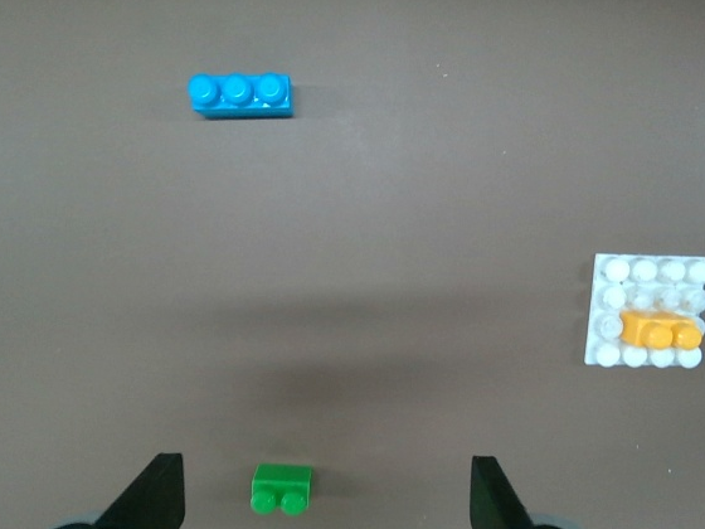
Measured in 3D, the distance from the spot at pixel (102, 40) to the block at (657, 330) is 25.3 inches.
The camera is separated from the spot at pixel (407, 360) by 21.6 inches.
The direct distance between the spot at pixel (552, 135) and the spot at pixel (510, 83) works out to 2.8 inches.
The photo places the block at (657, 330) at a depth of 19.6 inches.
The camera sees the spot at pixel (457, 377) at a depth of 21.7 inches.
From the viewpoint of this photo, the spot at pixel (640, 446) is 22.4 inches away.
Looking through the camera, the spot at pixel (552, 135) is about 20.5 inches away.
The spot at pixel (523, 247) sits 21.1 inches from the camera.
